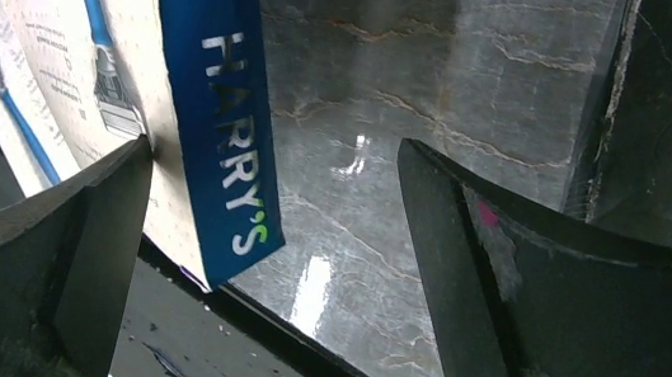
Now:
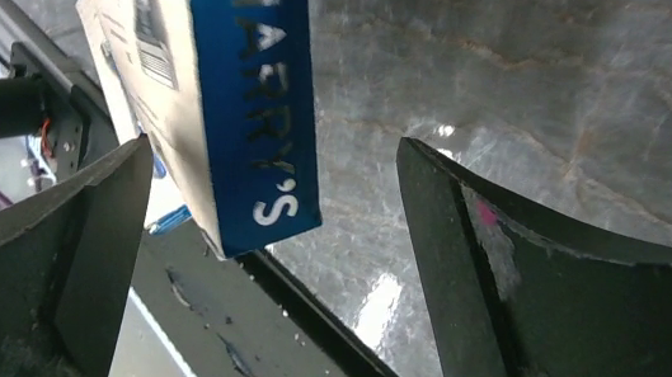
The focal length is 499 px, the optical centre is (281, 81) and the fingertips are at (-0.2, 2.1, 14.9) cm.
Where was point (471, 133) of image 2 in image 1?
[351, 106]
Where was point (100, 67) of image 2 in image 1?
out of view
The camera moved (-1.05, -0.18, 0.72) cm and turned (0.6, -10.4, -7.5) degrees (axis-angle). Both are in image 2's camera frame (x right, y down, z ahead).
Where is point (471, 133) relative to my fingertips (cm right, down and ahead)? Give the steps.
Match in image 1: (351, 106)
Lens distortion: small
Corrected for the turn = (351, 106) rotated by (-0.6, 10.4, 7.5) degrees = (442, 128)
Shift in x = 442 - 471 = -29 px
Pixels from centre = 442 - 281 = 161 px
Depth = (focal length * move right - pixels from centre * move ahead) / shift = (499 * (-1.05) - 161 * 0.72) / (-29) = (-523.95 - 115.92) / (-29) = -639.87 / (-29) = 22.1 cm
Right of the camera = (x - centre x) * depth / focal length = (471 - 281) * 22.1 / 499 = 8.4 cm
Down from the camera = (y - centre y) * depth / focal length = (133 - 81) * 22.1 / 499 = 2.3 cm
From the fingertips = (right, down, depth) - fingertips = (8.4, 2.3, 22.1) - (-0.2, 2.1, 14.9) = (8.6, 0.2, 7.2) cm
Would closing now pinch that exact spot? no
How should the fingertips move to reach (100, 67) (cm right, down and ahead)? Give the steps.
Match in image 1: out of view, so can't triangulate
Depth by eye ~ 37.7 cm
Right of the camera = (x - centre x) * depth / focal length = (100 - 281) * 37.7 / 499 = -13.7 cm
Down from the camera = (y - centre y) * depth / focal length = (67 - 81) * 37.7 / 499 = -1.1 cm
From the fingertips = (right, down, depth) - fingertips = (-13.7, -1.1, 37.7) - (-0.2, 2.1, 14.9) = (-13.5, -3.2, 22.8) cm
Would closing now pinch that exact spot? no
